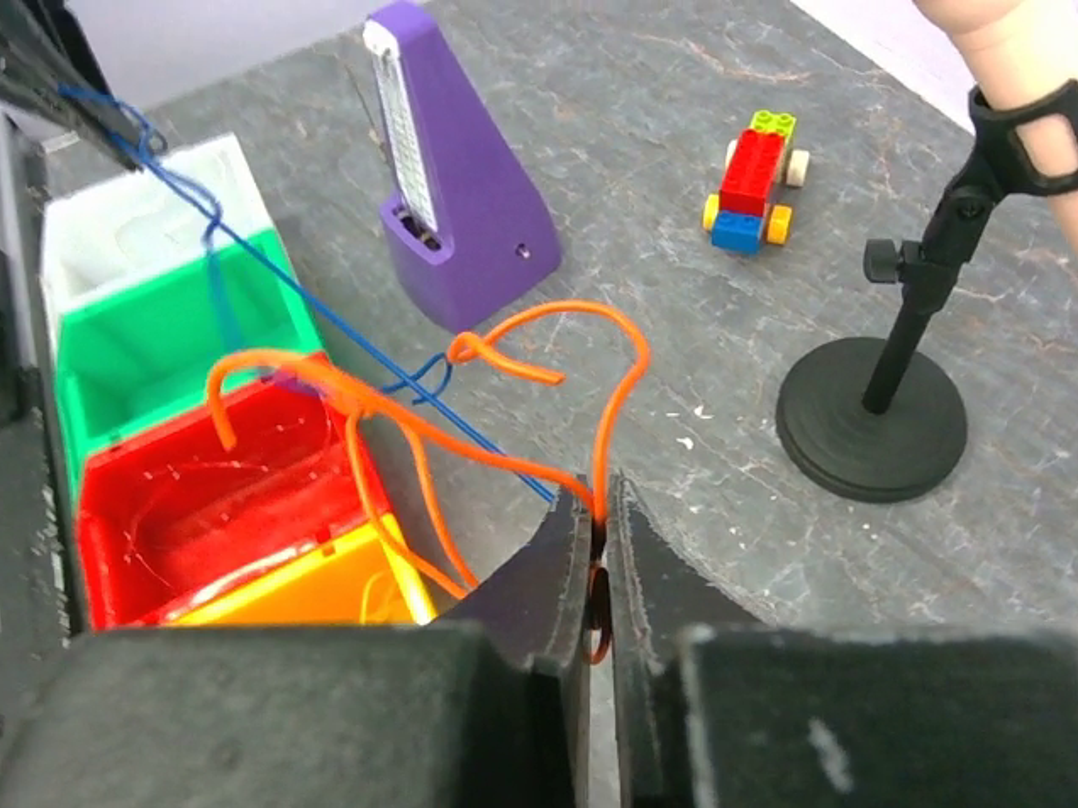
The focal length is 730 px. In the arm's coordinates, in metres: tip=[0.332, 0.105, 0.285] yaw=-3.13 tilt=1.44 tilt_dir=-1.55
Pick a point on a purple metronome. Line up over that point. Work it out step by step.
Purple metronome: pixel (472, 204)
Going straight down, the gripper lands at: (633, 719)
Error right in the image ≈ -0.097 m
Error up in the image ≈ 0.297 m
Image right, in the arm's axes = (cos(yaw), sin(yaw)) = (cos(-3.13), sin(-3.13)) = (-1.000, -0.012)
Image up, in the arm's axes = (-sin(yaw), cos(yaw)) = (0.012, -1.000)
Move = error right × image right + error up × image up = -0.097 × (-1.000, -0.012) + 0.297 × (0.012, -1.000) = (0.101, -0.296) m
Target = tip + move = (0.332, 0.105) + (0.101, -0.296) = (0.433, -0.191) m
Distance to move = √(0.101² + (-0.296)²) = 0.313 m
Lined up before the move (within 0.02 m)? 0.313 ≥ 0.02, so no
